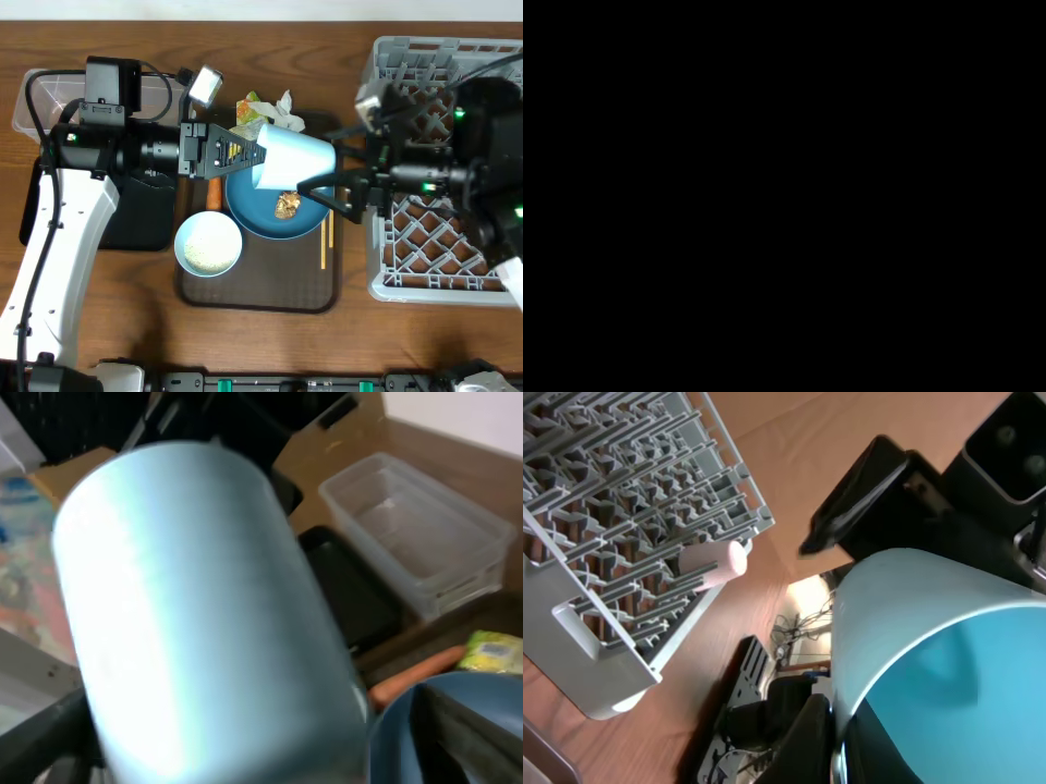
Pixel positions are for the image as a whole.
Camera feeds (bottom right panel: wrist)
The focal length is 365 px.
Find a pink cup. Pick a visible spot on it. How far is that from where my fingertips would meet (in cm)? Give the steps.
Where the fingertips would meet: pixel (833, 711), depth ≈ 9.5 cm
Pink cup: pixel (732, 558), depth ≈ 55.8 cm
Ahead = object depth − fingertip depth = 55.8 − 9.5 = 46.3 cm
Right of the fingertips ≈ -15.9 cm
Down from the fingertips ≈ -7.2 cm
Straight-line distance = √(ahead² + right² + down²) = √(46.3² + (-15.9)² + (-7.2)²) = 49.5 cm
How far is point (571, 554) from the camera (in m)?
0.365
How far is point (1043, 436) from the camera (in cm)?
15.4
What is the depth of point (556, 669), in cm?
35.0
